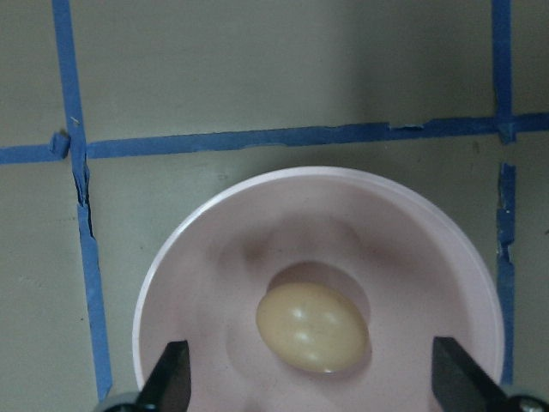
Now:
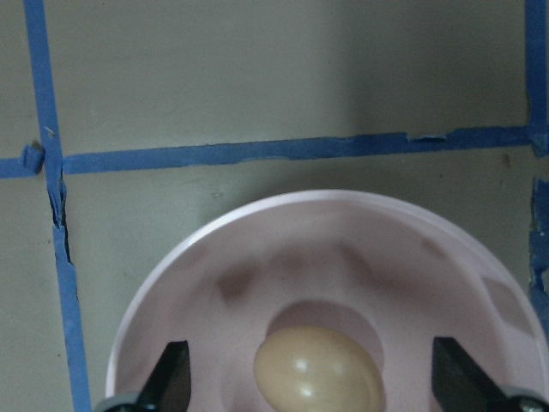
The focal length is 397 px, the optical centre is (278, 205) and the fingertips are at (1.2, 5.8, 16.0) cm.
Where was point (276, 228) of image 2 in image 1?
[275, 202]
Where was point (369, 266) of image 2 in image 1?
[358, 235]
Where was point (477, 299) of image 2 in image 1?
[448, 268]
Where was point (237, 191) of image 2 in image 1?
[240, 174]
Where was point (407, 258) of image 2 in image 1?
[389, 229]
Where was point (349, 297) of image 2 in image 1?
[341, 260]
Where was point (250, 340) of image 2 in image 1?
[253, 295]
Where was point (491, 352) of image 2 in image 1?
[457, 311]
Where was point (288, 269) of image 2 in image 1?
[287, 236]
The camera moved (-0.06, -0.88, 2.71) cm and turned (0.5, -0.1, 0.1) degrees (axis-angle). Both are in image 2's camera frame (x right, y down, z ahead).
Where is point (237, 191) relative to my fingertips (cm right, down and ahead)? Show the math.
Same point in image 1: (240, 174)
Lens distortion: small, but the point shifts too little to triangulate reliably
Estimated depth ≈ 19.6 cm
Right of the camera = (x - centre x) × depth / focal length = (237 - 278) × 19.6 / 397 = -2.0 cm
Down from the camera = (y - centre y) × depth / focal length = (191 - 205) × 19.6 / 397 = -0.7 cm
Offset = (right, down, depth) - fingertips = (-2.0, -0.7, 19.6) - (1.2, 5.8, 16.0) = (-3.2, -6.5, 3.6) cm
Is that point where the fingertips would close? no
